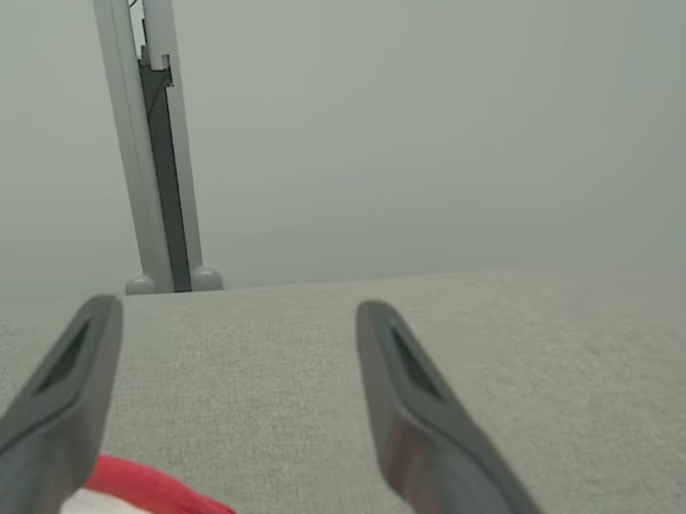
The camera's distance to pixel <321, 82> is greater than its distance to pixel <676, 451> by 38.8 cm.
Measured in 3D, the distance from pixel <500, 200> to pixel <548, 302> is 35.5 cm.
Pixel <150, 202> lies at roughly 68.4 cm from the camera.
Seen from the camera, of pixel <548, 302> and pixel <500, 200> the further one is pixel <500, 200>.
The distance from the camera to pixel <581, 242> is 77.3 cm.
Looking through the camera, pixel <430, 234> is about 74.6 cm away.
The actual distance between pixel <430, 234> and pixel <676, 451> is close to 48.8 cm.
